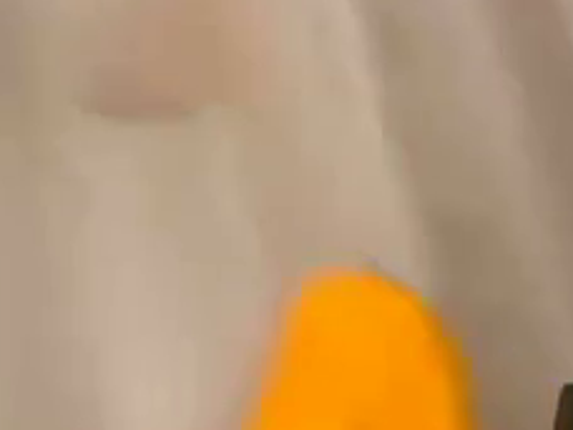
Relative to the camera, the spot at (101,89) sits at a depth of 8.9 inches.
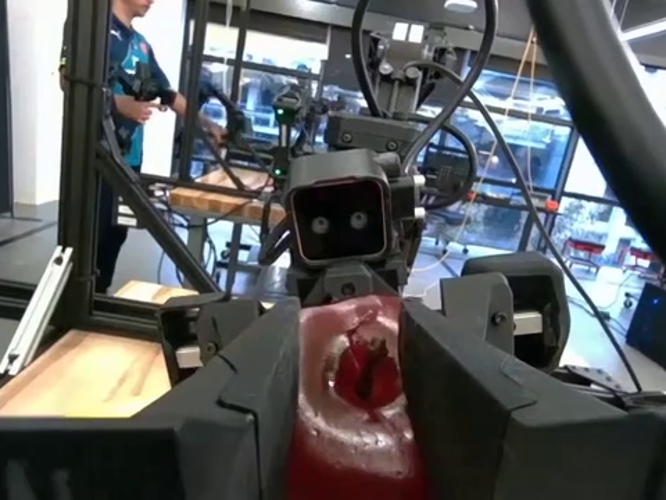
Relative to the camera, the spot at (27,229) sits at a depth of 129.2 inches.
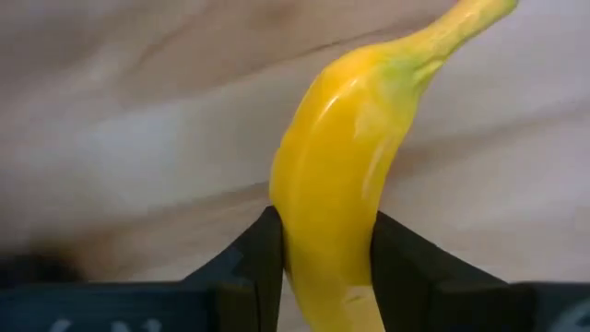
Relative to the camera, the spot at (364,222) sits at a depth of 3.4 inches.
